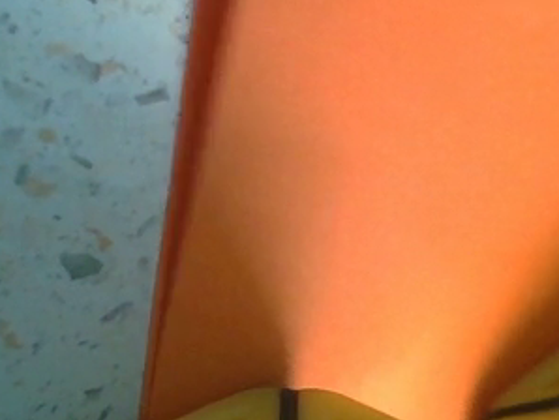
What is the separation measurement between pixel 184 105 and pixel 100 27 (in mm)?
12

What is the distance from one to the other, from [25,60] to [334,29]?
3.3 centimetres

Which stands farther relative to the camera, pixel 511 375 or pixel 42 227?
pixel 511 375

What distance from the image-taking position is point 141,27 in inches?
2.60

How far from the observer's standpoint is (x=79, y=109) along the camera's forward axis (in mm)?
65

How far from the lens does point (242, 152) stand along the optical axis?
77 millimetres

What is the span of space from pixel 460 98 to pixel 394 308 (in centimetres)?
3.0

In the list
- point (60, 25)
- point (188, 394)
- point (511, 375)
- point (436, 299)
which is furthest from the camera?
point (511, 375)

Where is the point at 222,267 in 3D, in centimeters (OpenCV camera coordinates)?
(-0.6, 0.6, 8.1)

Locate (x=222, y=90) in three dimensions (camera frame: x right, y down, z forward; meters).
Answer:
(-0.006, -0.012, 0.073)

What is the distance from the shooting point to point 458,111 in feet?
0.312

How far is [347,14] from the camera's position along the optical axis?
0.257ft

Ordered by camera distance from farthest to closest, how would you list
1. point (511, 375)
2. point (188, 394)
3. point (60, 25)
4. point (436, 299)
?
point (511, 375) > point (436, 299) > point (188, 394) > point (60, 25)

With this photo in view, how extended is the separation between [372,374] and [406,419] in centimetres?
1.5

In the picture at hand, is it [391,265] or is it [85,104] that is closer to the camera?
[85,104]

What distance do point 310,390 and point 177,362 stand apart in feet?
0.057

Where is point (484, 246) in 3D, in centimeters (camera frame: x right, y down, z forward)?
(3.0, 0.5, 10.9)

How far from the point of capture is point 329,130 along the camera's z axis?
0.271 feet

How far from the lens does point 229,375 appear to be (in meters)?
0.088

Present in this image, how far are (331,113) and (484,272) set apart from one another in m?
0.044

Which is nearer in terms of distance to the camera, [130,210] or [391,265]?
[130,210]

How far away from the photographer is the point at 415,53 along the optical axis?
8.7 cm

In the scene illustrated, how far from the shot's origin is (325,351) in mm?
96
